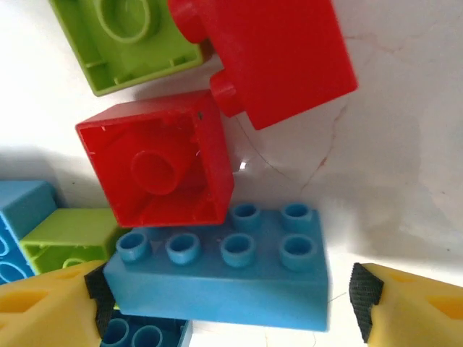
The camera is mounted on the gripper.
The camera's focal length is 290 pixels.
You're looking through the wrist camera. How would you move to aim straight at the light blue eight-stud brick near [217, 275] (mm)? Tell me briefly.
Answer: Jog 5 mm to the left and 14 mm up.
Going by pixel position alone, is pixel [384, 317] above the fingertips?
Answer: No.
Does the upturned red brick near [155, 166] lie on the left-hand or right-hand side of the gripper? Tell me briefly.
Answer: Left!
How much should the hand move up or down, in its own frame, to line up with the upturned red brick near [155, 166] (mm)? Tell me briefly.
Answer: Just 40 mm up.
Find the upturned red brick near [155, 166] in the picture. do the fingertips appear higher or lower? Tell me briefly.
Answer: The fingertips are lower in the picture.
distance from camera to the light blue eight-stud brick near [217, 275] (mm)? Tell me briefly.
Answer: Roughly 76 mm.
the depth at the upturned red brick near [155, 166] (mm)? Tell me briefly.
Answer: Looks like 76 mm.
